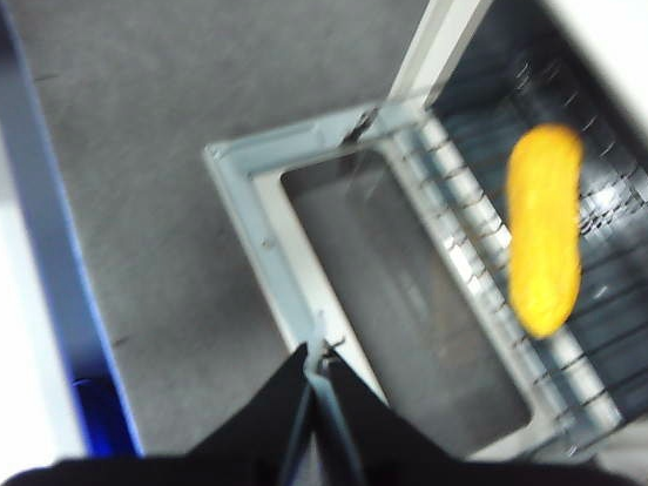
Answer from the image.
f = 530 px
> At which pixel can you see the corn, and how far away, in cm? (Use None if it's out of view.)
(545, 227), 30.5 centimetres
> In this image, which is closer: the spot at pixel (411, 179) or the spot at pixel (53, 407)?
The spot at pixel (53, 407) is the nearer one.
